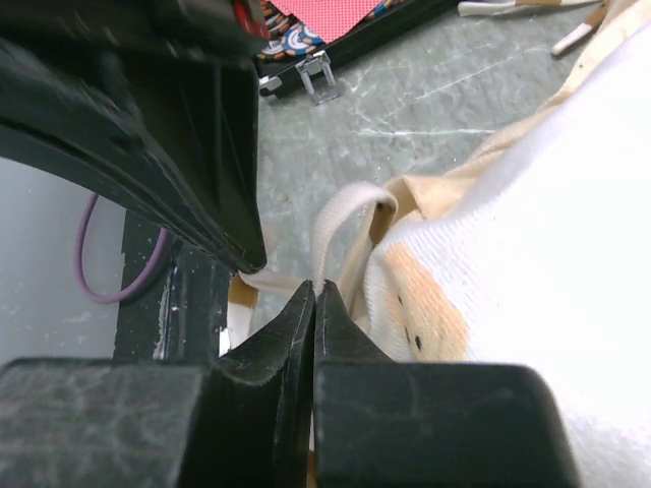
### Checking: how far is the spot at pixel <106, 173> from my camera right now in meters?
approx. 0.115 metres

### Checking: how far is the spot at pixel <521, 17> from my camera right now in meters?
approx. 0.308 metres

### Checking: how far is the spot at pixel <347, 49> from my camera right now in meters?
approx. 0.342 metres

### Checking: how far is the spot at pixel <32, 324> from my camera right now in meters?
approx. 0.396 metres

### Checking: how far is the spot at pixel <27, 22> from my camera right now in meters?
approx. 0.072 metres

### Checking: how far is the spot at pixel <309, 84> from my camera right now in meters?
approx. 0.352 metres

